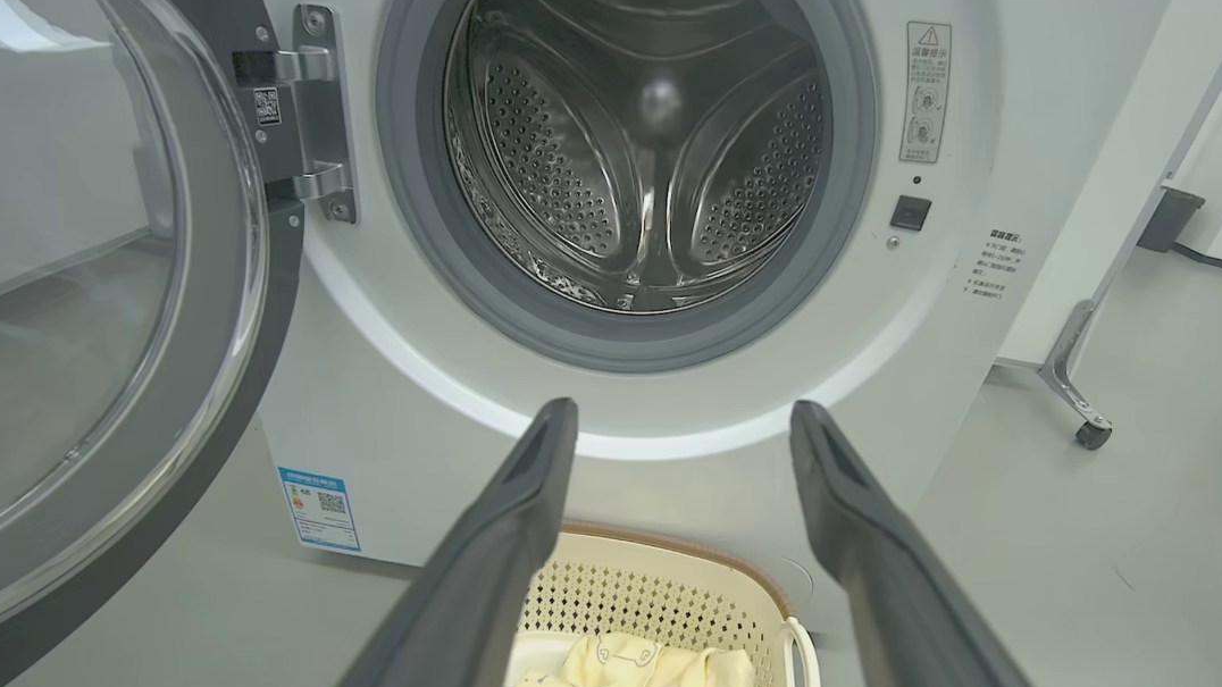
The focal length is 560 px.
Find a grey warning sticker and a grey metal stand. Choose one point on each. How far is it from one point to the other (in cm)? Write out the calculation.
Grey warning sticker: pixel (931, 34), depth ≈ 32.3 cm
Grey metal stand: pixel (1093, 435), depth ≈ 103.0 cm
Difference across the image ≈ 72.5 cm
Depth difference = 103.0 - 32.3 = 70.7 cm
Total distance = √(difference across the image² + depth difference²) = √(72.5² + 70.7²) = 101.3 cm
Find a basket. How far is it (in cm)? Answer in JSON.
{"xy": [659, 588], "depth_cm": 52.3}
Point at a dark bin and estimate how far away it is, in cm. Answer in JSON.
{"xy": [1183, 208], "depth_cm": 247.8}
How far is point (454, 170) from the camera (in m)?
0.39
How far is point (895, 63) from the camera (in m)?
0.33
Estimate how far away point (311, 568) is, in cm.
57.4
